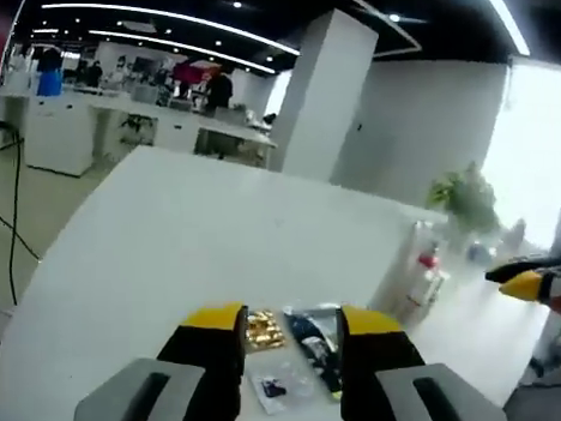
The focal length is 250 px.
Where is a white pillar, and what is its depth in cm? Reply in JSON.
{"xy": [325, 95], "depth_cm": 269.8}
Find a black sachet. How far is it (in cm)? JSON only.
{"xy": [317, 341], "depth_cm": 28.7}
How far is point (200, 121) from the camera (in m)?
2.424
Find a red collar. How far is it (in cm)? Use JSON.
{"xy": [427, 262], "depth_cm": 33.3}
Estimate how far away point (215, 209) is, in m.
0.590
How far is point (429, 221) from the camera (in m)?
1.265
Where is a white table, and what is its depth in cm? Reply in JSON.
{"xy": [175, 227], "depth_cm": 45.1}
